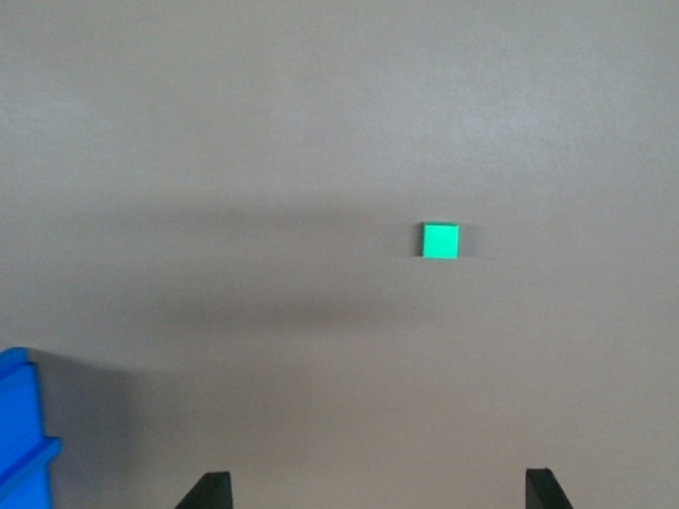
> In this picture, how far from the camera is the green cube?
About 52.9 cm
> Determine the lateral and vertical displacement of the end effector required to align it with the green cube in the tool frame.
4.3 cm right; 8.0 cm up
